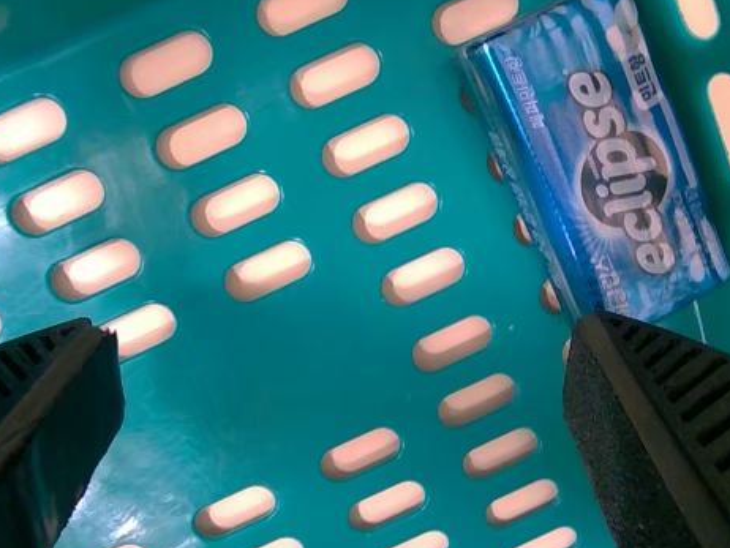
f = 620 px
Prompt: Please determine how far apart the blue box at pixel (599, 165) and the point at (75, 379) are. No need to be exact.
Response: 0.12 m.

Prompt: Please determine how far apart the point at (267, 281) and the point at (282, 525) are. No need to be exact.
Response: 0.07 m.

Prompt: Please determine how far apart the point at (285, 371) and the point at (237, 182) are. No need to be exact.
Response: 0.05 m.

